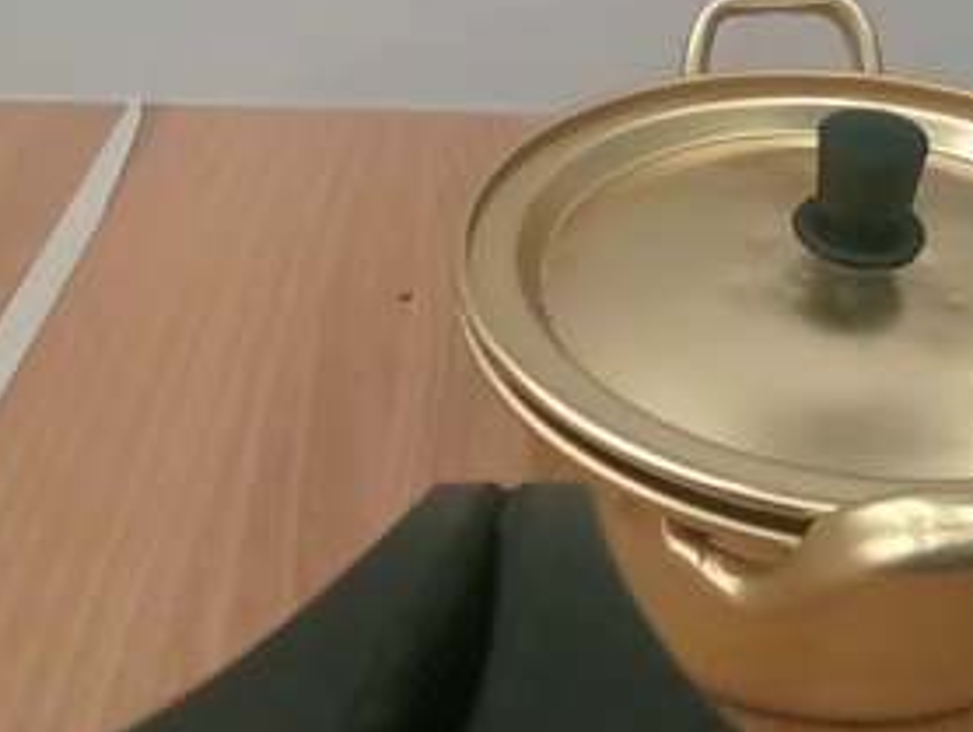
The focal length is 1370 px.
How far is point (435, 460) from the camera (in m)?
0.34
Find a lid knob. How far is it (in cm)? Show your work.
Location: (855, 222)
Edge pixels: (857, 268), (863, 110)
Apparent size = √((863 − 857)² + (268 − 110)²) = 158 px
Physical size ≈ 3.3 cm
Distance from the camera = focal length × physical size / apparent size = 1370 × 3.3 / 158 = 28.6 cm
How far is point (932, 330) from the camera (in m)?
0.27
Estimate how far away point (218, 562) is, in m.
0.30
